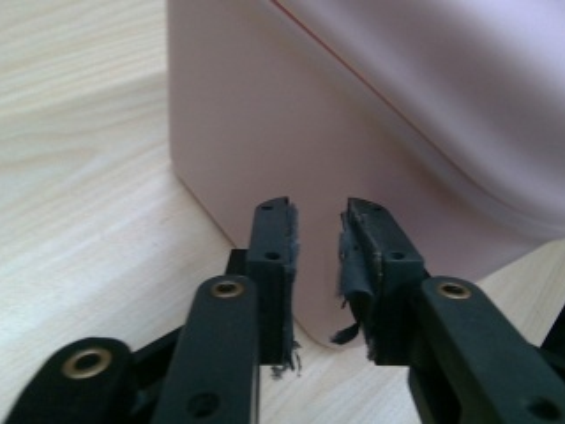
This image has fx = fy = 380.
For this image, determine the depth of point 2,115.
21.0 centimeters.
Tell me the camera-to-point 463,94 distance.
8.3 centimeters.
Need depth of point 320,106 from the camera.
9.2 centimeters.
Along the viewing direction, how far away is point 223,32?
10.8 centimeters.
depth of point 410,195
8.6 centimeters.
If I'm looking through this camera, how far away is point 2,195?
18.5 centimeters.
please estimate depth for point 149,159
21.7 centimeters.
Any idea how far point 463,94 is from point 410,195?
2.5 centimeters.
